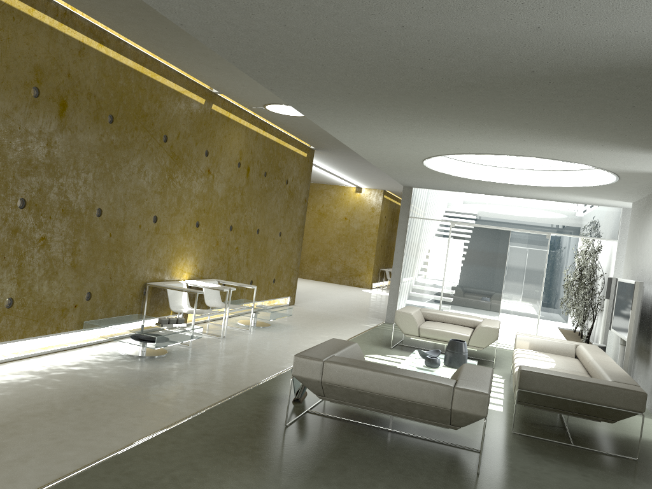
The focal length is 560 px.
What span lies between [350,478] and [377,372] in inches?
32.2

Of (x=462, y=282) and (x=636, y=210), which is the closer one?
(x=636, y=210)

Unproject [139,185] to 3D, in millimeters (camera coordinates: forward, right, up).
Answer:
(6576, -2177, 686)

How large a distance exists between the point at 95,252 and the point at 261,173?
4064 millimetres

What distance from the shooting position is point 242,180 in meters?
9.00

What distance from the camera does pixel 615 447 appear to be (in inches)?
195

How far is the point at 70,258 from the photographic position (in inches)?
225

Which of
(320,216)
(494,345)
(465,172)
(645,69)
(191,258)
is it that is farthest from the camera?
(320,216)

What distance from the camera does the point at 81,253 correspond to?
5840 mm

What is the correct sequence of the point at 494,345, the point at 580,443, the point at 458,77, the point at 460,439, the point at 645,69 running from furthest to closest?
the point at 494,345 → the point at 580,443 → the point at 460,439 → the point at 458,77 → the point at 645,69

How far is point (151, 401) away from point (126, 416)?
0.41 meters

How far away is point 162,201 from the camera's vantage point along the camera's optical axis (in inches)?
278

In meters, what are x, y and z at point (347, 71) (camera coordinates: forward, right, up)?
(4.04, 0.16, 1.24)

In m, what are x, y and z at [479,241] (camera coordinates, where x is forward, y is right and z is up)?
(10.57, 2.87, 0.05)

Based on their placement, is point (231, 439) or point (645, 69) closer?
point (645, 69)

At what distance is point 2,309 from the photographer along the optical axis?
501cm

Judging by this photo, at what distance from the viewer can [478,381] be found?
426 centimetres

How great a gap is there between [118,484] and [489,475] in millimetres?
2461

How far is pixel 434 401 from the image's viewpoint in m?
4.03

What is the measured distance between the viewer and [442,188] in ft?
35.0

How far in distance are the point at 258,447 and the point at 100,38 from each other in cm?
432

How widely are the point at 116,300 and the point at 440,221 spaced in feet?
21.1

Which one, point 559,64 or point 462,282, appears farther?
point 462,282
